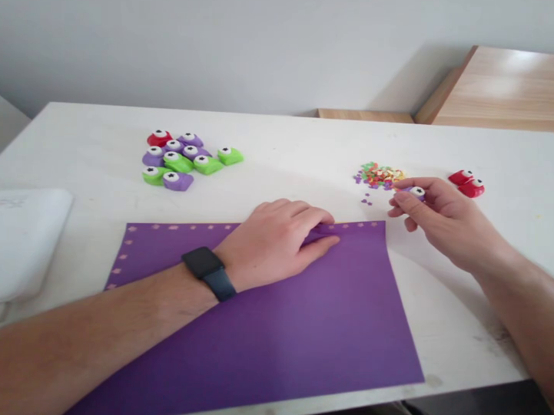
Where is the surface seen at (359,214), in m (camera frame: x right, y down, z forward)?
(0.113, 0.013, 0.315)

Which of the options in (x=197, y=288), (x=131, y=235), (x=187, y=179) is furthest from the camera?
(x=187, y=179)

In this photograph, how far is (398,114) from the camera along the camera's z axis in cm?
90.2

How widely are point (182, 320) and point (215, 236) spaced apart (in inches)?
4.41

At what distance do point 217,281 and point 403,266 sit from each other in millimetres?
214

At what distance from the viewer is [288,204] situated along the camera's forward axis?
0.268 m

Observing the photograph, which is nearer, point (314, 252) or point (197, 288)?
point (197, 288)

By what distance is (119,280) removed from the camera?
0.270m

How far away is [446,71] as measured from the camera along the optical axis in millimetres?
693

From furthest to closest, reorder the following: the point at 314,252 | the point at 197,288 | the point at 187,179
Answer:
the point at 187,179
the point at 314,252
the point at 197,288

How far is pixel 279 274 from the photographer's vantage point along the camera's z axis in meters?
0.239

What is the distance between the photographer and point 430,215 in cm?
22.0

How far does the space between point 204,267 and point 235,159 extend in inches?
8.17

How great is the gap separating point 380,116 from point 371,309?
0.979 metres

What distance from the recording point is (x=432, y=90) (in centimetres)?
75.7

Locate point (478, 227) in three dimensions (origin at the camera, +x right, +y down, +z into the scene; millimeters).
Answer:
(185, 25, 196)

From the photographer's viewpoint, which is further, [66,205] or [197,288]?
[66,205]

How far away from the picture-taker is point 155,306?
0.200 m

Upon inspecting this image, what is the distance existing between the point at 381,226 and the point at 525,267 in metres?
0.140

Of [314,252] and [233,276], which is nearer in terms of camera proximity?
[233,276]

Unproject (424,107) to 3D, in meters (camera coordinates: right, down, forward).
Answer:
(0.558, -0.504, 0.813)

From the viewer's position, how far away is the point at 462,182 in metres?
0.341

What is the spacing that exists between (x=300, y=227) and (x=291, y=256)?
0.124 ft
